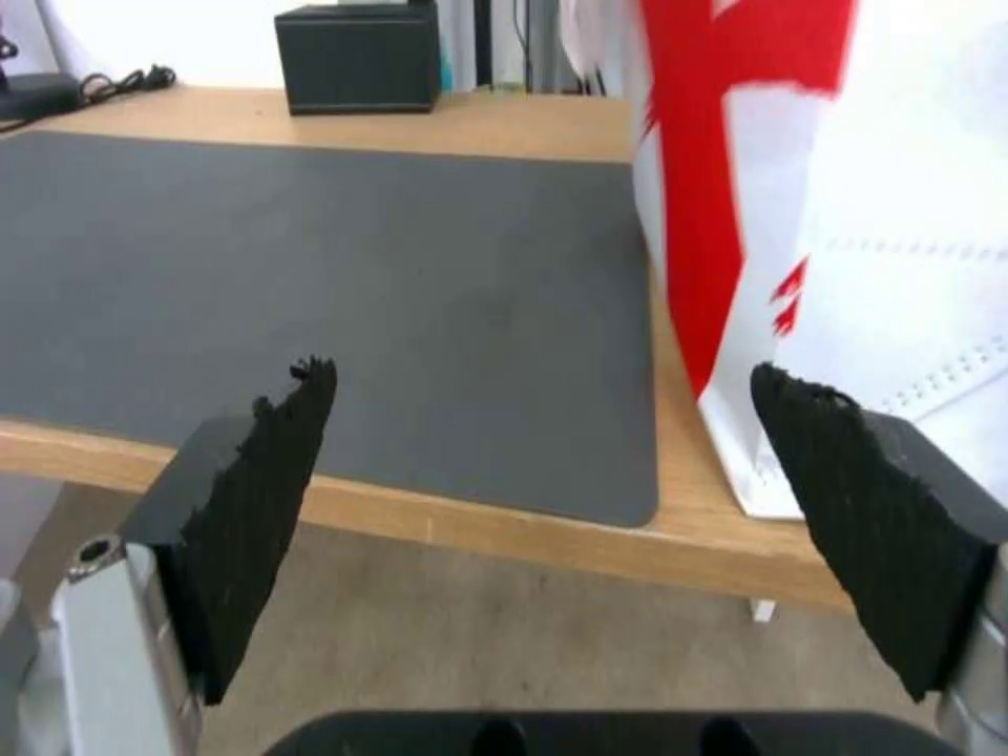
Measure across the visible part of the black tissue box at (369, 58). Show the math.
Physical size: about 21.7 cm
Edge pixels: (282, 62), (439, 56)
Size in the image = sqrt((439 - 282)^2 + (62 - 56)^2) = 157 px
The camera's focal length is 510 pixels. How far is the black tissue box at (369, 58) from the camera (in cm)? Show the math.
Depth = focal length * physical size / size in the image = 510 * 21.7 / 157 = 70.5 cm
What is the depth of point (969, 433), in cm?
21.4
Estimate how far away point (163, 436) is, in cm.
27.9
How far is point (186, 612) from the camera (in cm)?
7.7
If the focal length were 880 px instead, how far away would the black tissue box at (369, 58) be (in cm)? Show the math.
Depth = focal length * physical size / size in the image = 880 * 21.7 / 157 = 121.6 cm
